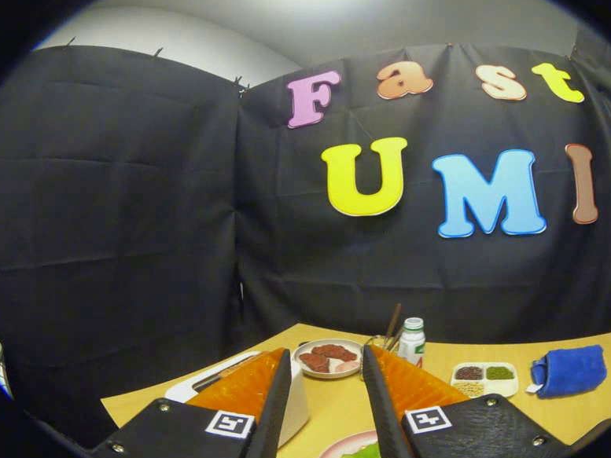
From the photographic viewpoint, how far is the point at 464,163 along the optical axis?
68.0 centimetres

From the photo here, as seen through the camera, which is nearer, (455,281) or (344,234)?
(455,281)

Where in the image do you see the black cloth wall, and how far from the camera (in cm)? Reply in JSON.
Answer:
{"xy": [130, 229], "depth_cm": 76.6}

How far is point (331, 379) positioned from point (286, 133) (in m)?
1.05

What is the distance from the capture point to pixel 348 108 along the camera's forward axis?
91.4cm

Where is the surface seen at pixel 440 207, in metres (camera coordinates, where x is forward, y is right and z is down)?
(0.719, 0.416, -0.085)

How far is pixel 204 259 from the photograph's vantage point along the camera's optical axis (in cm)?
100.2

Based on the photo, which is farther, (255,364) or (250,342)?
(250,342)

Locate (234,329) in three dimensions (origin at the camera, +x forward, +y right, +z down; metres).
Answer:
(1.076, -0.337, 0.524)

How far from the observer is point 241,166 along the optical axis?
1164 millimetres

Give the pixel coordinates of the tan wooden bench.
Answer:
(563, 413)

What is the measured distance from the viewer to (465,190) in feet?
2.21

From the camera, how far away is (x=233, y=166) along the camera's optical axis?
1157mm

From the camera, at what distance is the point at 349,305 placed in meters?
0.85

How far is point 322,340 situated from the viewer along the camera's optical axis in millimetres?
663

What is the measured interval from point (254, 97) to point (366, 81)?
0.60m

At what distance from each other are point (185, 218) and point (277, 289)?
19.55 inches

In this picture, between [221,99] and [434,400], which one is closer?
[434,400]

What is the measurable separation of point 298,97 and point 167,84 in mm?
610
